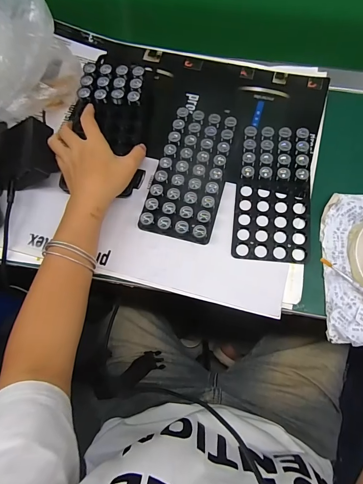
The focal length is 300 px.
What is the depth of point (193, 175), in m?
0.414
